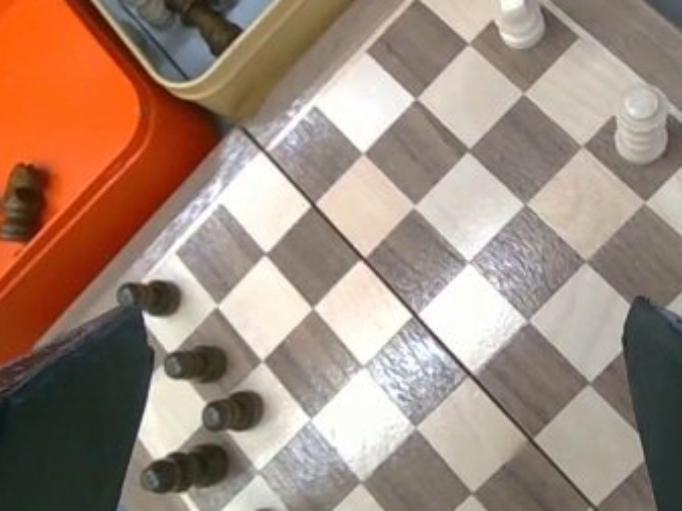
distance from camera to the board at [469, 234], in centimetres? Close to 29.7 centimetres.
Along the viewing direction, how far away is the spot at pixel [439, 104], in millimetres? Its depth is about 307 millimetres.
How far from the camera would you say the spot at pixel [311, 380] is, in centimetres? It's about 31.4 centimetres away.
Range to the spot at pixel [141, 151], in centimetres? Looks like 32.4 centimetres.
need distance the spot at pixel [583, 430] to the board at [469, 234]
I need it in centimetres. Approximately 8.2 centimetres.
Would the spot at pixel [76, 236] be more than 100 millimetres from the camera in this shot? Yes
